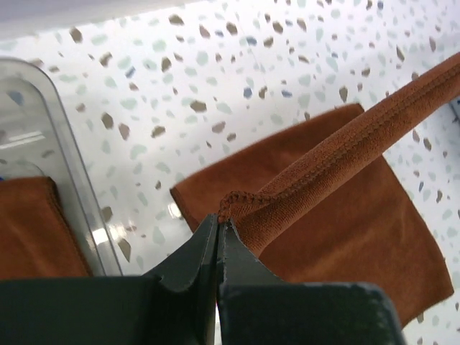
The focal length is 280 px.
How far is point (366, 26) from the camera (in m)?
0.449
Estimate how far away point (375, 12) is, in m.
0.459
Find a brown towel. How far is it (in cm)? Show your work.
Position in the image: (364, 233)
Edges: (313, 119), (404, 324)
Apparent span = √((404 - 313)² + (324 - 119)²) = 224 px
Physical span ≈ 30.0 cm
Distance from the camera = focal length · physical span / apparent span = 280 · 30.0 / 224 = 37.5 cm
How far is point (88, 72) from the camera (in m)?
0.343
